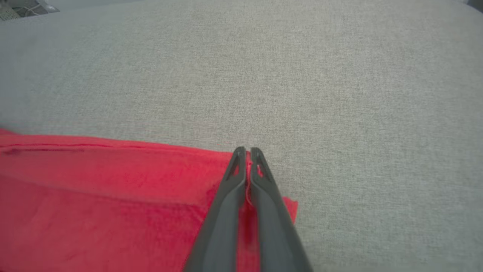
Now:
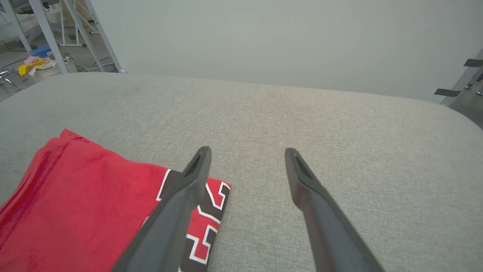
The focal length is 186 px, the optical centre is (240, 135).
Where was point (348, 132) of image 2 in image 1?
[292, 67]
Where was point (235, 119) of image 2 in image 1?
[139, 68]
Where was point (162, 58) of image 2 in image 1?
out of view
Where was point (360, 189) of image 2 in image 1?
[284, 162]
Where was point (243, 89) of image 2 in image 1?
[162, 12]
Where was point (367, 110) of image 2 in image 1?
[333, 24]
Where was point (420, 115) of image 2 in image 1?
[414, 22]
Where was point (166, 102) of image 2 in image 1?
[59, 56]
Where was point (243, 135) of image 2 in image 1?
[145, 94]
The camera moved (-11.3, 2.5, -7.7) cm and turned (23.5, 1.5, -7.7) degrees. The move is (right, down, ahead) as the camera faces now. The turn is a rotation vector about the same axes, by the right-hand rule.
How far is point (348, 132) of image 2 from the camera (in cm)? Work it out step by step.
Same point in image 1: (292, 67)
Lens distortion: small
Corrected for the turn = (292, 67) rotated by (-23.5, -1.5, 7.7) degrees = (287, 153)
Shift in x = 287 - 348 = -61 px
Pixels from centre = 287 - 240 = 47 px
Depth = (focal length * move right - pixels from centre * move ahead) / shift = (186 * (-11.3) - 47 * (-7.7)) / (-61) = (-2101.8 - (-361.9)) / (-61) = -1739.9 / (-61) = 28.5 cm
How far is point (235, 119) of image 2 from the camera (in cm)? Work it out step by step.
Same point in image 1: (139, 68)
Lens distortion: small
Corrected for the turn = (139, 68) rotated by (-23.5, -1.5, 7.7) degrees = (144, 134)
Shift in x = 144 - 235 = -91 px
Pixels from centre = 144 - 240 = -96 px
Depth = (focal length * move right - pixels from centre * move ahead) / shift = (186 * (-11.3) - (-96) * (-7.7)) / (-91) = (-2101.8 - 739.2) / (-91) = -2841 / (-91) = 31.2 cm
